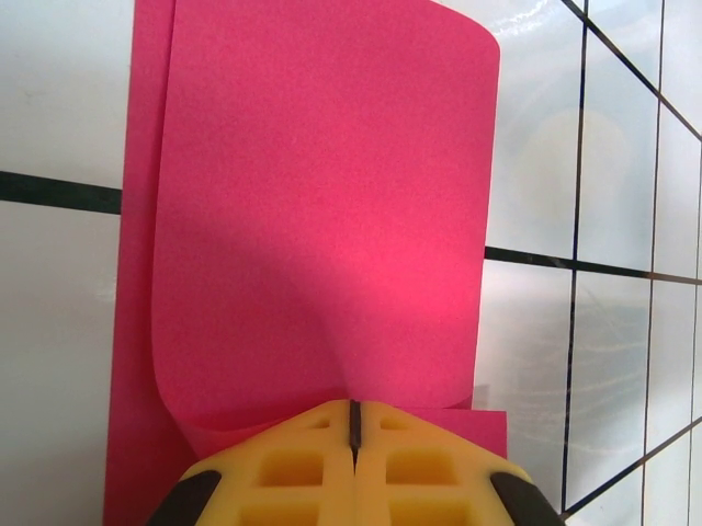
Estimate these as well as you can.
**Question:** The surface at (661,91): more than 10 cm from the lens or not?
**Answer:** Yes.

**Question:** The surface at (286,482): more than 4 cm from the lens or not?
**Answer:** Yes.

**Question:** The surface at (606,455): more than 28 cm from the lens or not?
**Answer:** No.

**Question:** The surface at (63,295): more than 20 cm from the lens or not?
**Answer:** No.

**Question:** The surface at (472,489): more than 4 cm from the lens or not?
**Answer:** Yes.

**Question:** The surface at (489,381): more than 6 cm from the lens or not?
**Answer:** Yes.

